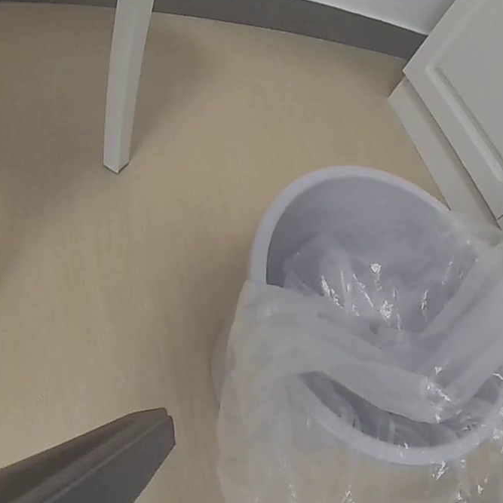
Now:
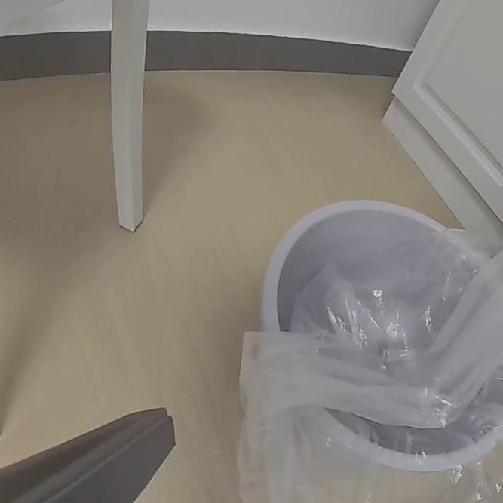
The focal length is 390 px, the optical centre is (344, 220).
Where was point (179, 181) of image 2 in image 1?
[173, 128]
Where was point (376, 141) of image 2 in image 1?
[380, 118]
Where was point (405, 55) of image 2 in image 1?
[420, 37]
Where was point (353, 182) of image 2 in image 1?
[351, 155]
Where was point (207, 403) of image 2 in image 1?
[173, 364]
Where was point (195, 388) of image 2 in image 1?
[162, 347]
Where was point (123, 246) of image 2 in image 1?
[104, 188]
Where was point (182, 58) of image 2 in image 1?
[192, 3]
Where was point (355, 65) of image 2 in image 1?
[368, 39]
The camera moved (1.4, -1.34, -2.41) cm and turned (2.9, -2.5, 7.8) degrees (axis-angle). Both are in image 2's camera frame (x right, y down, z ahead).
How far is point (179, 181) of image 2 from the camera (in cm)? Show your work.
Match in image 1: (173, 128)
Lens distortion: too large to triangulate
Estimated depth ≈ 59.5 cm
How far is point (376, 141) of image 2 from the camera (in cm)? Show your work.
Match in image 1: (380, 118)
Lens distortion: small
Without the rotation = (380, 118) rotated by (-2.9, 2.5, -7.8) degrees = (384, 133)
Disparity in x = 384 − 376 = 8 px, too small to triangulate
Estimated depth ≈ 87.2 cm
